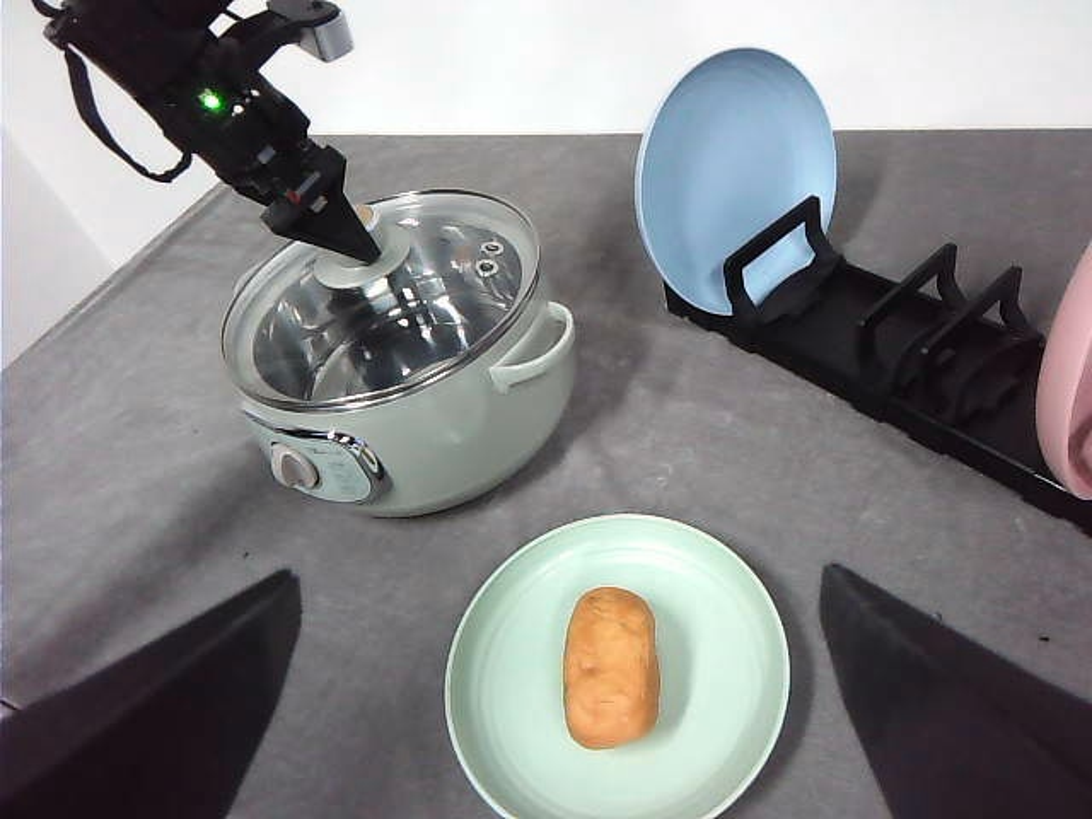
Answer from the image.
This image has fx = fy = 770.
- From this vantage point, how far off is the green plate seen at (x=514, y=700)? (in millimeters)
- 462 millimeters
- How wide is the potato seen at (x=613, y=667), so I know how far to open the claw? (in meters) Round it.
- 0.05 meters
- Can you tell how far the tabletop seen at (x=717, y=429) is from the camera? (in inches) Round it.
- 23 inches
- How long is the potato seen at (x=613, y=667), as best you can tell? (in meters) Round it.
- 0.09 meters
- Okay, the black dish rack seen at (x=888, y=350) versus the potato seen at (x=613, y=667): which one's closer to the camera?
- the potato
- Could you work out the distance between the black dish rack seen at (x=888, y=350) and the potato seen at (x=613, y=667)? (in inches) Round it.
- 13 inches
